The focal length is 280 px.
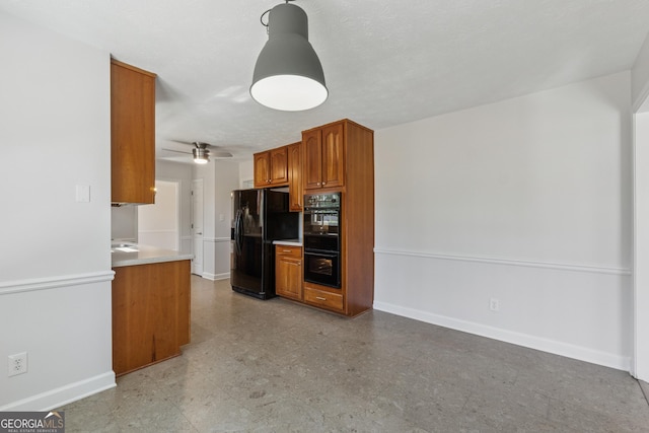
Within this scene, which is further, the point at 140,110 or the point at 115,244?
the point at 115,244

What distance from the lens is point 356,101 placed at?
2.92 metres

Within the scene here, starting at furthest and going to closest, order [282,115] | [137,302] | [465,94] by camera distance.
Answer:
1. [282,115]
2. [465,94]
3. [137,302]

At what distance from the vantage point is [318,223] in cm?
375

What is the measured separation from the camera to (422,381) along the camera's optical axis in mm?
2146

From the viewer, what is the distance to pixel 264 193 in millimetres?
4309

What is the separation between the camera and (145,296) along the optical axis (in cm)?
229

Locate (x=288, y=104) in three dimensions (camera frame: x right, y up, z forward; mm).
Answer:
(-208, 646, 1634)

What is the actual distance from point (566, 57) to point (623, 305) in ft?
6.80

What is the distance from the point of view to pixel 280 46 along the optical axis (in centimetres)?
134

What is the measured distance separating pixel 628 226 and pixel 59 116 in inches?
171

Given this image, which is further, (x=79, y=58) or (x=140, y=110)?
(x=140, y=110)

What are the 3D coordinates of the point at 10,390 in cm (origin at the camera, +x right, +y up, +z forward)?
(-187, -104, 169)

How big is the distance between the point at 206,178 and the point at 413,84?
15.5 feet

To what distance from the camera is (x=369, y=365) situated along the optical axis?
93.6 inches

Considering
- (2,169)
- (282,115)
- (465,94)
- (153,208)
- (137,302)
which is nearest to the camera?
(2,169)

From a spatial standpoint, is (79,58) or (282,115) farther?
(282,115)

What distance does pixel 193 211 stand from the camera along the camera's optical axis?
6281mm

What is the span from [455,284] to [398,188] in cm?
135

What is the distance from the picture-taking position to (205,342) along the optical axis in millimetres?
2779

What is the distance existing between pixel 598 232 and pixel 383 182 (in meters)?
2.18

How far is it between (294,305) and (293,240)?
106 centimetres

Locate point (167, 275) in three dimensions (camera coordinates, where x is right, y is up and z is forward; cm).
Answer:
(-135, -50, 242)
